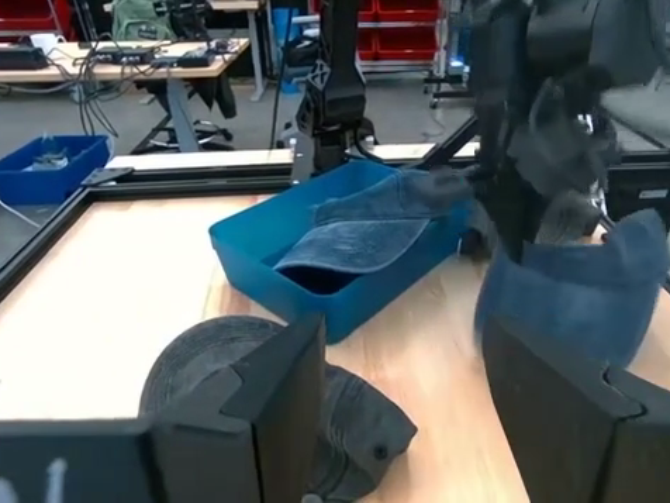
<question>Reading the photo row by row from the top, which of the hat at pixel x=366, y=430 or the stitched brim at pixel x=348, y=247 would you reach first?</question>
<answer>the stitched brim</answer>
<question>For a time-of-flight sensor at the lens, would the stitched brim or the hat return its echo later? Answer the hat or the stitched brim.</question>
<answer>the stitched brim</answer>
<question>Suppose a depth sensor read the hat as exactly as far away as the stitched brim, and the reading for the stitched brim was accurate. Was the reading for the hat too low or too high?</question>
<answer>too high</answer>
<question>In pixel coordinates with the origin at the top-left and y increasing downward, which has the smaller y value: the stitched brim or the hat?</question>
<answer>the stitched brim</answer>
